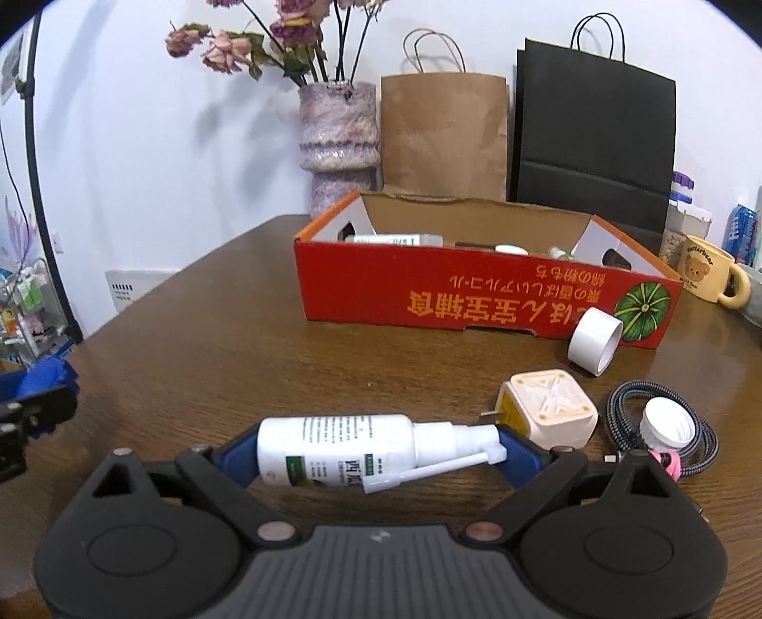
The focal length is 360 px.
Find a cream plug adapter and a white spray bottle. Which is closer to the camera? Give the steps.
Cream plug adapter: pixel (548, 410), depth ≈ 15.4 cm
White spray bottle: pixel (343, 445), depth ≈ 11.2 cm
Compare the depths: 11.2 < 15.4
Answer: white spray bottle
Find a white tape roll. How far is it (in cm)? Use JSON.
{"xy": [596, 341], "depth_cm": 20.2}
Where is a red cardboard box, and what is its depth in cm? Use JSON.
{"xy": [476, 300], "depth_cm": 25.4}
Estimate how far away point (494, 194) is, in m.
0.49
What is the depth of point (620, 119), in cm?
33.9
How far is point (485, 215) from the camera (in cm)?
42.3
